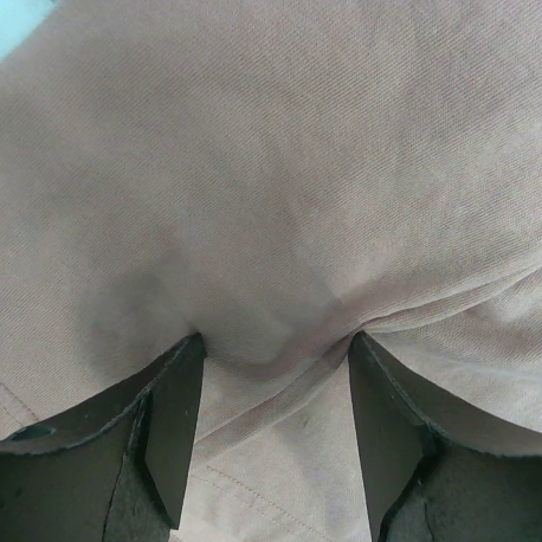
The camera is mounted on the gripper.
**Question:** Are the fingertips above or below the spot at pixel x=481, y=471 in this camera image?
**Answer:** above

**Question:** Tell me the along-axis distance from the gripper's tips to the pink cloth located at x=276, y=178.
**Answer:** 2.0 cm

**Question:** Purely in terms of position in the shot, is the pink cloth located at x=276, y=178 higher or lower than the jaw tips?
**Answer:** higher

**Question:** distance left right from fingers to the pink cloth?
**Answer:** right 0.1 cm

